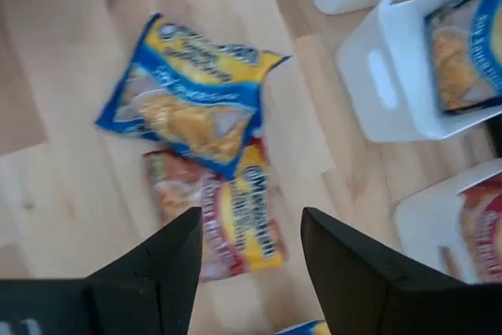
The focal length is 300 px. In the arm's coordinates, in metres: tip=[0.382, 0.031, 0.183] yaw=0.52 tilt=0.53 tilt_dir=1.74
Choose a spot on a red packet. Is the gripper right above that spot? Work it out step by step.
Red packet: pixel (231, 219)
Going straight down, the gripper lands at: (197, 214)
Error right in the image ≈ 0.024 m
Error up in the image ≈ -0.004 m
Image right, in the arm's axes = (cos(yaw), sin(yaw)) = (cos(0.52), sin(0.52)) = (0.868, 0.497)
Image up, in the arm's axes = (-sin(yaw), cos(yaw)) = (-0.497, 0.868)
Move = error right * image right + error up * image up = 0.024 * (0.868, 0.497) + (-0.004) * (-0.497, 0.868) = (0.023, 0.008) m
Goal = tip + move = (0.382, 0.031) + (0.023, 0.008) = (0.405, 0.039) m
Length of the move = sqrt(0.023^2 + 0.008^2) = 0.024 m
Lined up (within 0.02 m)? 0.024 >= 0.02, so no
